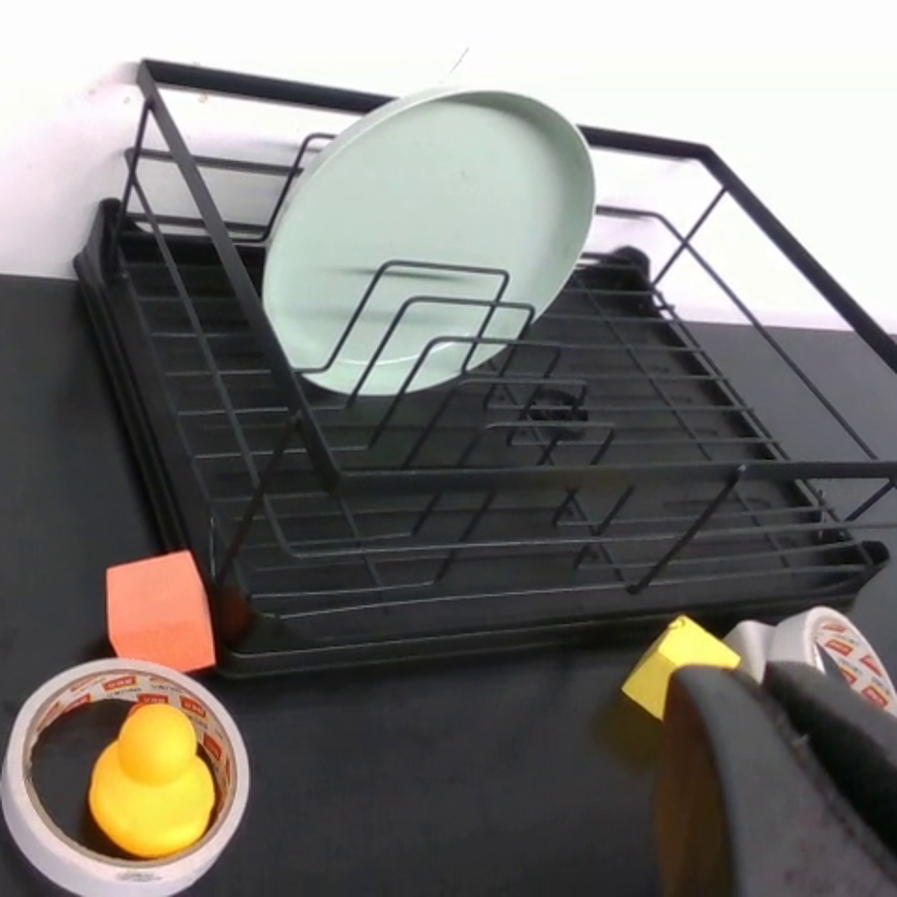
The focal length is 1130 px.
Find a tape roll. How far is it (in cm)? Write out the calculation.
Pixel: (103, 683)
Opposite edges: (0, 777), (247, 777)
Apparent size = 247 - 0 = 247 px
True size ≈ 9.6 cm
Depth = focal length · true size / apparent size = 1130 · 9.6 / 247 = 43.9 cm
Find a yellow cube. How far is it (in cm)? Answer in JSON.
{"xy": [684, 643], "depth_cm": 58.6}
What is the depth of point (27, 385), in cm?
60.2
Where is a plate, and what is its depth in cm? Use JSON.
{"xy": [449, 204], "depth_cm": 61.6}
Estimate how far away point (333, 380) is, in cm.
66.8
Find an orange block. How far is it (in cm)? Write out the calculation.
Pixel: (157, 608)
Opposite edges: (148, 558), (165, 663)
Apparent size = √((165 - 148)² + (663 - 558)²) = 106 px
True size ≈ 4.5 cm
Depth = focal length · true size / apparent size = 1130 · 4.5 / 106 = 48.0 cm
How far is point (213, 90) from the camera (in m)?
0.646
